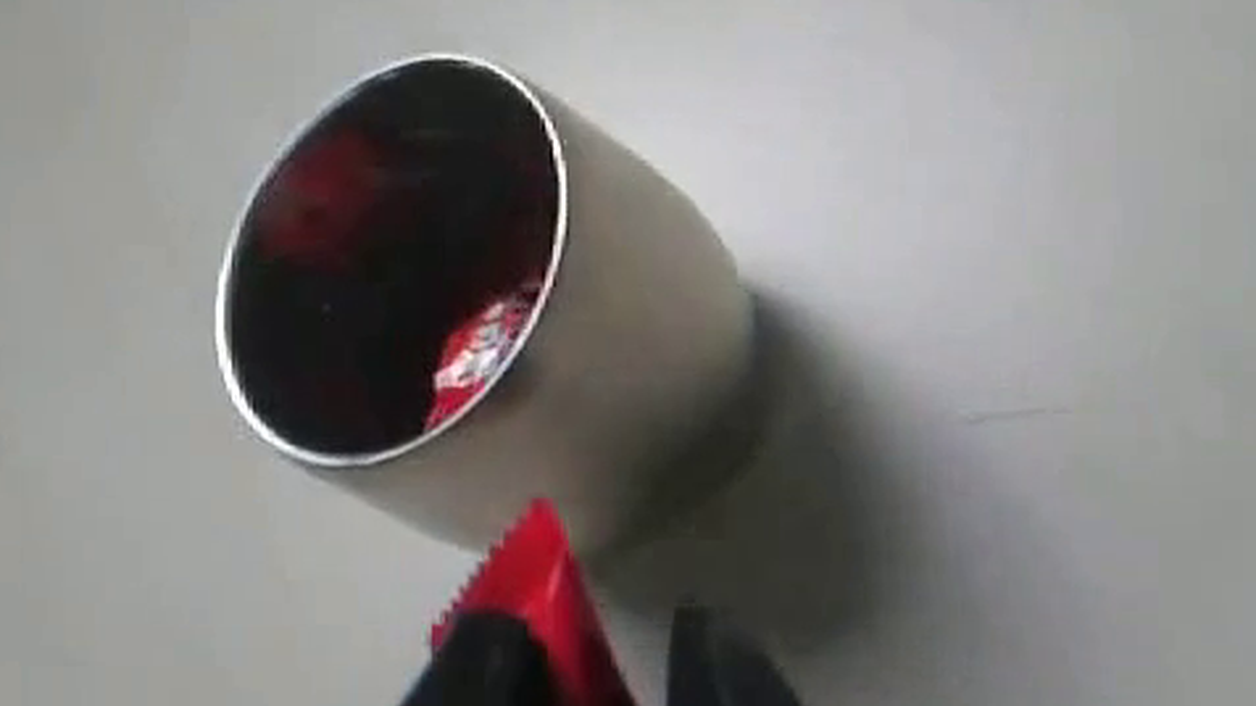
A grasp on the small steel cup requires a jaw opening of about 3.3 in.
